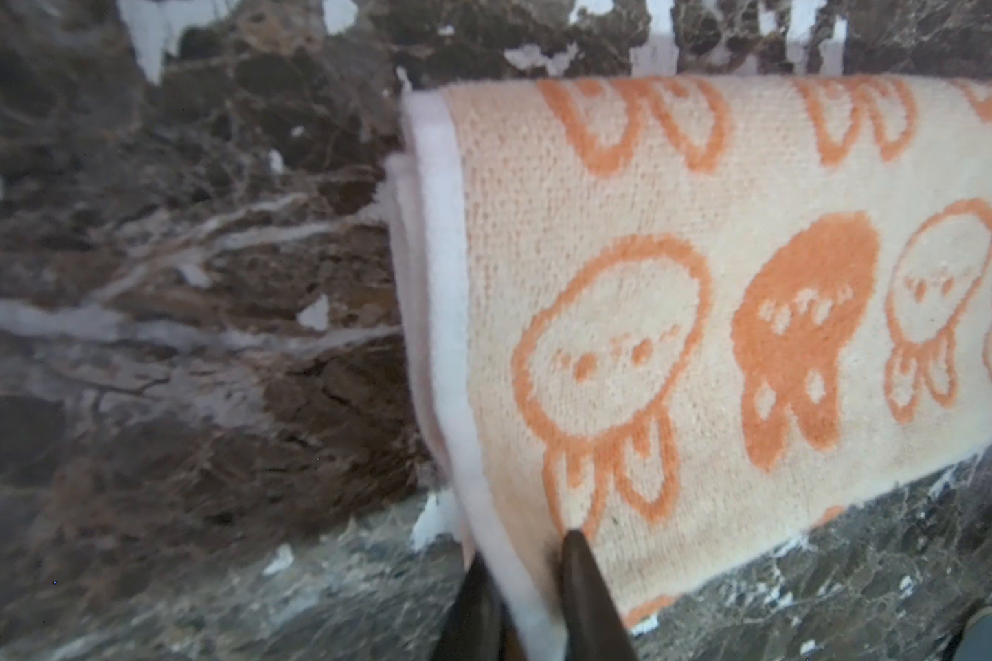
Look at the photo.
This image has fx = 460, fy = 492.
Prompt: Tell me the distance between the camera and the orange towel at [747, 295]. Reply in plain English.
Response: I'd say 10.6 cm.

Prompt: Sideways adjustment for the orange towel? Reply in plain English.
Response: Maybe 5.1 cm right.

